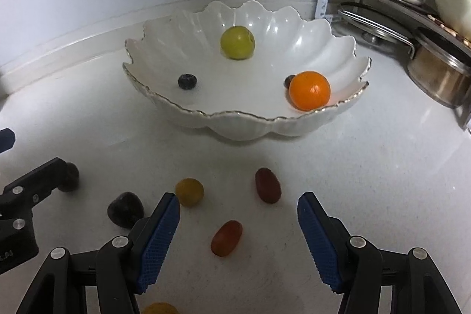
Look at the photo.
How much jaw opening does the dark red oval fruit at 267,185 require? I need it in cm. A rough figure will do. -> About 2 centimetres, judging by the image.
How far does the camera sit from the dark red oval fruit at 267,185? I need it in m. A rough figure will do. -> I'd estimate 0.18 metres.
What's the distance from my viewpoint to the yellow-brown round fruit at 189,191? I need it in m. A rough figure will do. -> Depth: 0.17 metres.
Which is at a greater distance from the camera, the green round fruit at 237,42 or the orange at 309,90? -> The green round fruit is further.
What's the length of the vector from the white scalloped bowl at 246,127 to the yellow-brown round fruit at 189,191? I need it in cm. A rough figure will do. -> It comes to 6 centimetres.
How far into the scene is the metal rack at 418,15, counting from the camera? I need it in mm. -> That's 253 millimetres.
